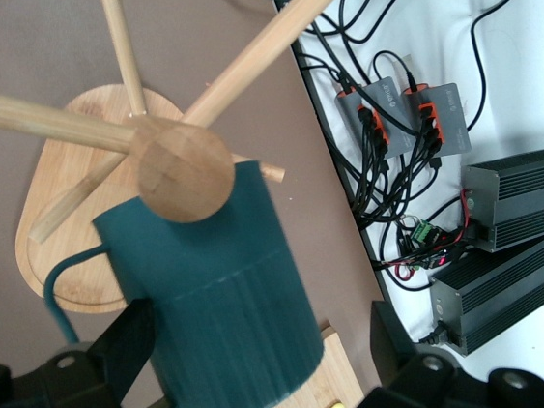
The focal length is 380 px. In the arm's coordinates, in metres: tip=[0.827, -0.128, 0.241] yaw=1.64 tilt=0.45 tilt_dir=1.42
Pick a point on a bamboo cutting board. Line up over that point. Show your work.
Bamboo cutting board: at (87, 288)
Going straight down, the gripper lands at: (261, 322)
Error right in the picture ≈ -0.086 m
Error up in the picture ≈ -0.068 m (measured in the arm's xy plane; from this camera angle, the point appears above the landing spot)
Picture right, in the arm's axes = (cos(yaw), sin(yaw)) = (cos(1.64), sin(1.64)) = (-0.069, 0.998)
Picture up, in the arm's axes = (-sin(yaw), cos(yaw)) = (-0.998, -0.069)
Move = error right · picture right + error up · picture up = -0.086 · (-0.069, 0.998) + (-0.068) · (-0.998, -0.069) = (0.074, -0.081) m
Target = tip + move = (0.827, -0.128) + (0.074, -0.081) = (0.901, -0.209) m
Length of the move = √(0.074² + (-0.081)²) = 0.110 m
Already lined up (within 0.02 m)? 0.110 ≥ 0.02, so no
